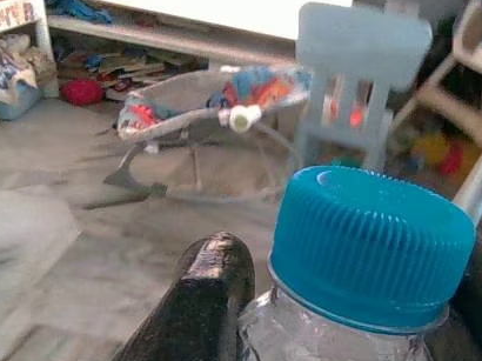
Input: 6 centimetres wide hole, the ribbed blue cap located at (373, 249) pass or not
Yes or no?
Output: yes
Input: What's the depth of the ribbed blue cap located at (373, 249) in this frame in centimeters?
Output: 6.3 centimetres
